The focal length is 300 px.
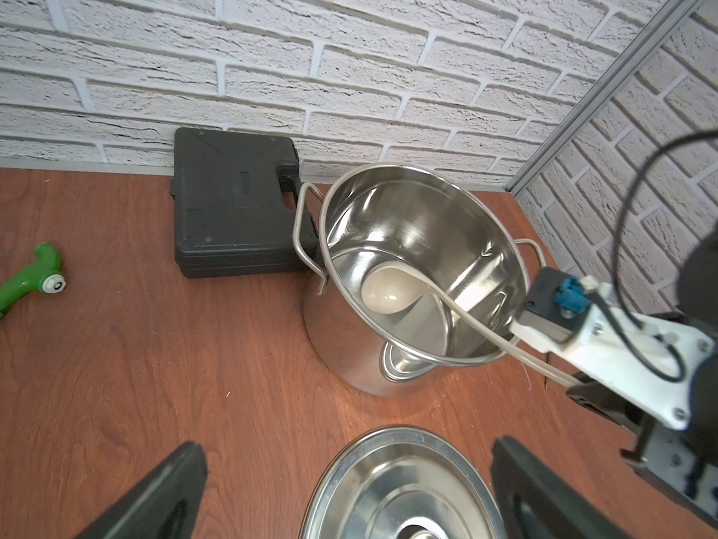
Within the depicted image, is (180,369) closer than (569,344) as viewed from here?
No

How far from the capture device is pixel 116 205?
1.422 ft

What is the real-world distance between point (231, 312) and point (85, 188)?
0.28m

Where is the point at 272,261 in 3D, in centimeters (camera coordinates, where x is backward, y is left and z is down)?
(-42.9, 12.5, -1.0)

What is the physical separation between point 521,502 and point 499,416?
0.44 meters

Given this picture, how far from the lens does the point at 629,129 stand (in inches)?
23.97

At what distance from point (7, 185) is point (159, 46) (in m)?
0.27

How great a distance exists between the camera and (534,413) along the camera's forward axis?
475 millimetres

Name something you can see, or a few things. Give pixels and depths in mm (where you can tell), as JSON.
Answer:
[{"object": "stockpot", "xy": [416, 219], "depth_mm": 463}, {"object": "ladle", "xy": [385, 294]}]

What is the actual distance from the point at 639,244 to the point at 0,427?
96.8 cm

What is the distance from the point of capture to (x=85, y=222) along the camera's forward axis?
406 millimetres

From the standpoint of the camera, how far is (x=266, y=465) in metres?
0.33

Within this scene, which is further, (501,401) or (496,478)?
(501,401)

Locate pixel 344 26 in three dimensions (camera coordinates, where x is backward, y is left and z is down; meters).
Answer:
(-0.436, 0.022, -0.320)

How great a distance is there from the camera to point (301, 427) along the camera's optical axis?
1.184 feet

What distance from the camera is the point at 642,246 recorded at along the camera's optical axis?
1.965ft

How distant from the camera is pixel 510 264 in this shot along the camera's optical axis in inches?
15.40

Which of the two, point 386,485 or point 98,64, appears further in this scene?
point 98,64
